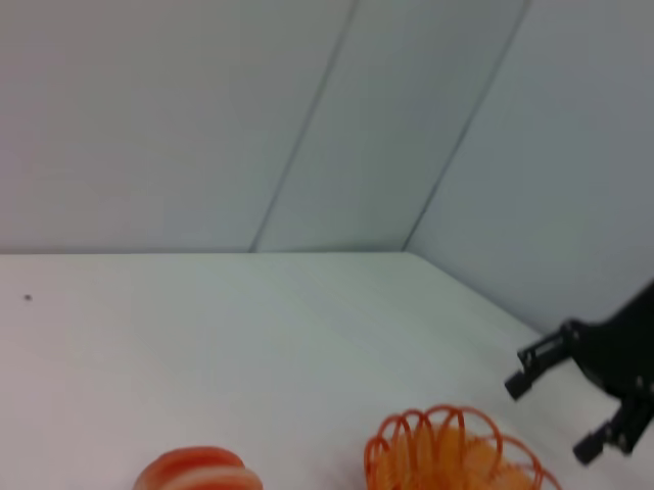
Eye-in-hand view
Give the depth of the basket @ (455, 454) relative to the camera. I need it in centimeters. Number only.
38.7
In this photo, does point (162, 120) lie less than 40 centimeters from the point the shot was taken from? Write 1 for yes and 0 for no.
0
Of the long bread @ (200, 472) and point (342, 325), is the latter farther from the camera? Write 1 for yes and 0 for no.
1
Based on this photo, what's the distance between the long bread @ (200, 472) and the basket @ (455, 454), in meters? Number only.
0.185
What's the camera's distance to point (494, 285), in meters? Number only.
0.883
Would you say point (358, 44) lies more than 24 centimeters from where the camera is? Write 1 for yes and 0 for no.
1
